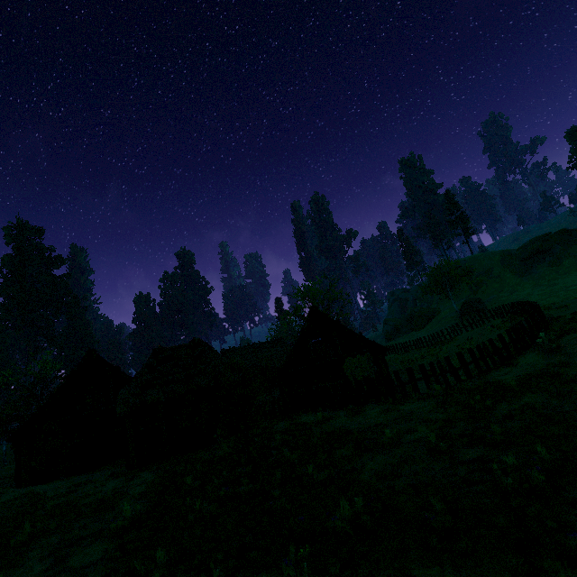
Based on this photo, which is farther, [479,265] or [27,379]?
[27,379]

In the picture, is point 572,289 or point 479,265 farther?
point 479,265

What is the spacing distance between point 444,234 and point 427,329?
32845 mm

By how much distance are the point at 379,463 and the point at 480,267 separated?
63.3 meters

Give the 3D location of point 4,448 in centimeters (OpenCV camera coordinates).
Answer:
(-3768, 2127, 3834)

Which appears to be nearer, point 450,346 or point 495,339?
point 495,339

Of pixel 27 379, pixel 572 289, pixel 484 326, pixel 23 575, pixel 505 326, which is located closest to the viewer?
pixel 23 575

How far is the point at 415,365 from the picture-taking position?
102 feet

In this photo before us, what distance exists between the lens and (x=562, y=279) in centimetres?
4341

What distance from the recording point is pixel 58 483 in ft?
49.9

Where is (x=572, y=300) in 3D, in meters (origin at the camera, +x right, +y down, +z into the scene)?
(20.30, 0.87, 20.59)

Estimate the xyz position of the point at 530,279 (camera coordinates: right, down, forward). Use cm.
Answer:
(4064, -144, 4844)

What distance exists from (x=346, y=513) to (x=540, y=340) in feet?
39.0

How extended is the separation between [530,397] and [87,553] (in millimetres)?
12701

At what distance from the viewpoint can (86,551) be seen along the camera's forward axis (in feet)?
22.1

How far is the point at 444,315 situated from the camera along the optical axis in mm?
54844

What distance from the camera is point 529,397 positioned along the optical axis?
9.03m

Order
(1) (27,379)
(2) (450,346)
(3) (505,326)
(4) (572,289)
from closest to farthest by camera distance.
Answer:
(3) (505,326)
(2) (450,346)
(4) (572,289)
(1) (27,379)

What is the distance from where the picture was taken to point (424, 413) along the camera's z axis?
1037 cm

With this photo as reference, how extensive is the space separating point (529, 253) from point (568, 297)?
20.6 meters

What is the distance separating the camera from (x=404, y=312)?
75.2 m

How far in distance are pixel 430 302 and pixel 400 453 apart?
67371mm

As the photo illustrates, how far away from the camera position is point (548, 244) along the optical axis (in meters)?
51.0
